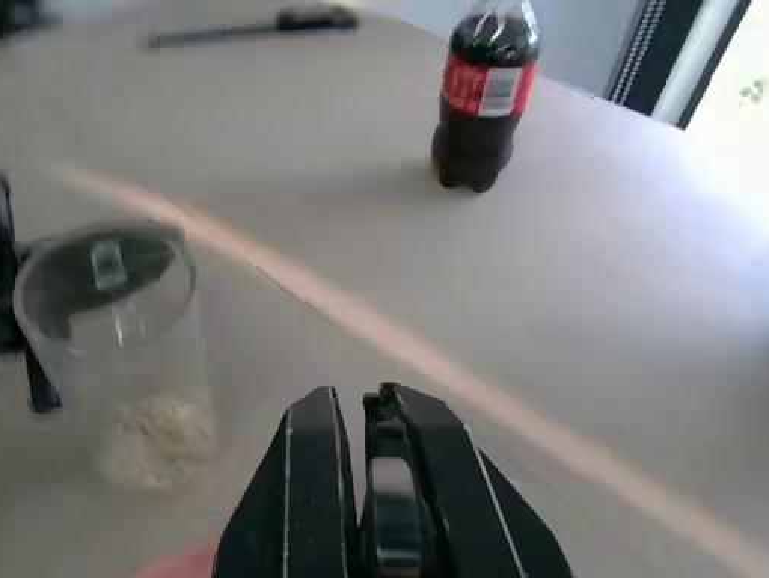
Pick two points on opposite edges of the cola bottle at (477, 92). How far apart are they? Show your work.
Real size ~ 5.6 cm
Edges: (442, 86), (525, 100)
Apparent size = sqrt((525 - 442)**2 + (100 - 86)**2) = 84 px
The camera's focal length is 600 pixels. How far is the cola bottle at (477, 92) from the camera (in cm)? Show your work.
Distance = focal length * real size / apparent size = 600 * 5.6 / 84 = 40.0 cm
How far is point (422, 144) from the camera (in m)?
0.49
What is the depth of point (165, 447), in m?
0.30
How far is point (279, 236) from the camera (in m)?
0.42
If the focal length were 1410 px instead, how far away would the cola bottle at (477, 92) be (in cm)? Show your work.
Distance = focal length * real size / apparent size = 1410 * 5.6 / 84 = 94.0 cm
